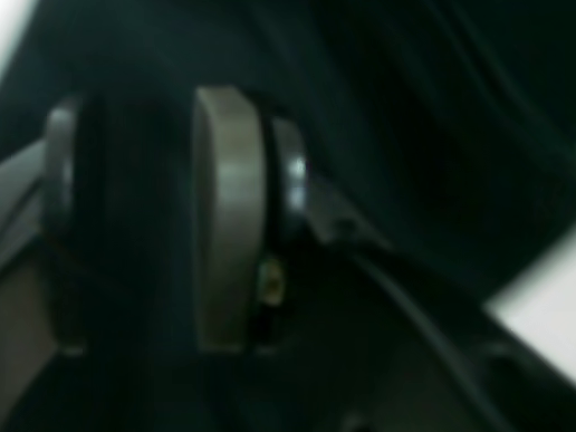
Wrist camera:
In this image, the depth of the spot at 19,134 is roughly 6 inches.
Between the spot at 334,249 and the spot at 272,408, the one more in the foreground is the spot at 334,249.
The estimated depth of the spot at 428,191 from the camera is 8 inches.
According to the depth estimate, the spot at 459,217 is 8 inches from the camera.
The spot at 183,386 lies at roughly 8 inches from the camera.
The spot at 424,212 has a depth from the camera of 8 inches.
